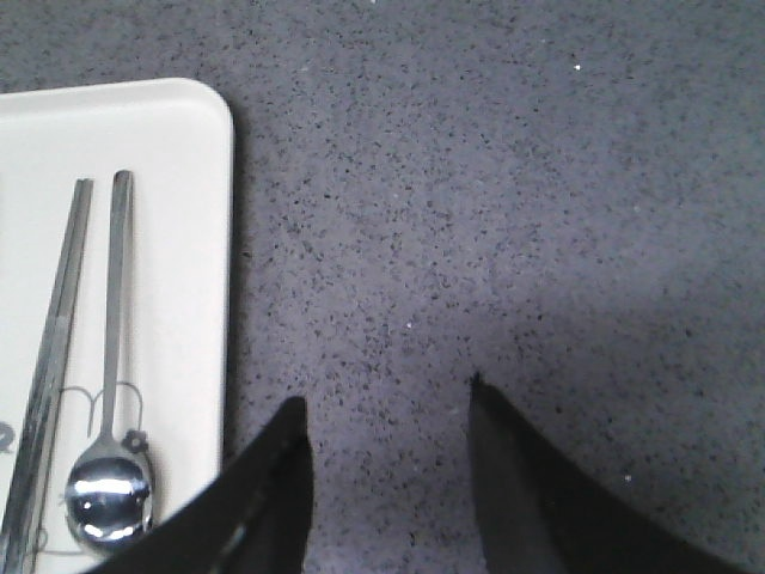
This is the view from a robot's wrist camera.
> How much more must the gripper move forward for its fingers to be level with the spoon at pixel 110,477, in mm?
99 millimetres
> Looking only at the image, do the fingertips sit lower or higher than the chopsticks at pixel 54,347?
lower
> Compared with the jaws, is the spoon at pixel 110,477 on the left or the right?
left
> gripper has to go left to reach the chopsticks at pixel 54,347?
yes
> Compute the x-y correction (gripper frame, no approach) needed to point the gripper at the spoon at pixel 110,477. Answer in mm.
left 113 millimetres, then down 93 millimetres
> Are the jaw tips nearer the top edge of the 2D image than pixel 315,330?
no
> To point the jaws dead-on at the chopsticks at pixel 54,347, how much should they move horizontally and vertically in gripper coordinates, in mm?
left 154 millimetres, then down 58 millimetres
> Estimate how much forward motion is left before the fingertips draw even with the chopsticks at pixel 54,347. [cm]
14.6 centimetres
